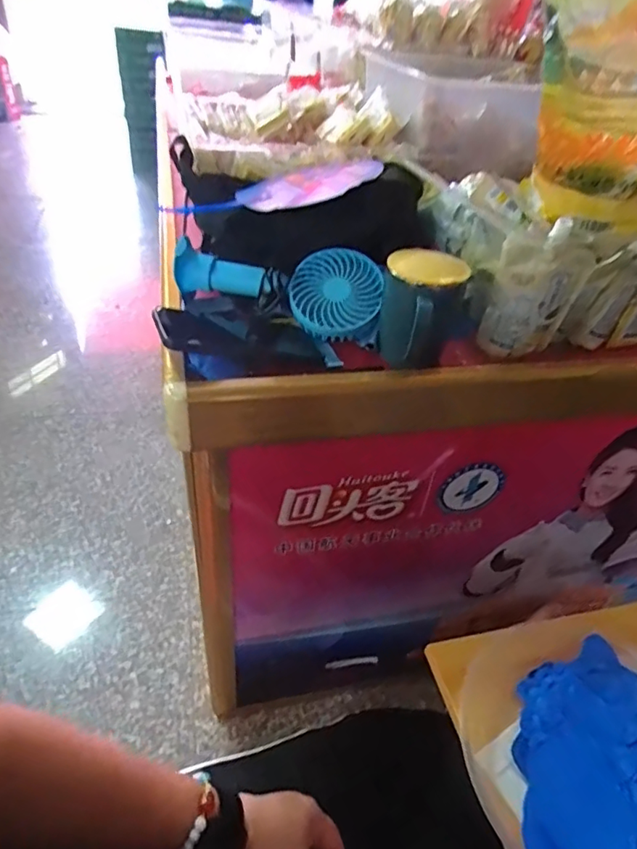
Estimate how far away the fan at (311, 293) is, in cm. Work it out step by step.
Edge pixels: (176, 284), (383, 297)
Physical size ~ 23.0 cm
Size in pixels = sqrt((383 - 176)**2 + (297 - 284)**2) = 207 px
Focal length ~ 530 px
Distance from the camera = focal length * physical size / size in pixels = 530 * 23.0 / 207 = 58.9 cm
